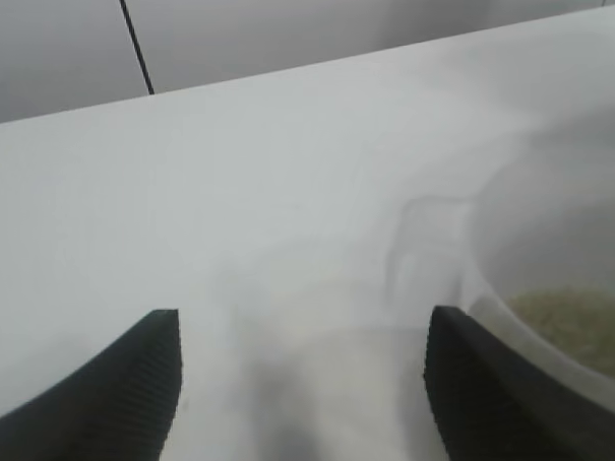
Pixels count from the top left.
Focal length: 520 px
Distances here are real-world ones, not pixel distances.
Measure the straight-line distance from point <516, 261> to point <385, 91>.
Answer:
My estimate is 6.0 inches.
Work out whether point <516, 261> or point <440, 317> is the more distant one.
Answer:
Point <516, 261>, I'd say.
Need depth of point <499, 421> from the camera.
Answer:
It's roughly 3.4 inches from the lens.
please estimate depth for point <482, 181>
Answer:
Roughly 10.3 inches from the viewpoint.
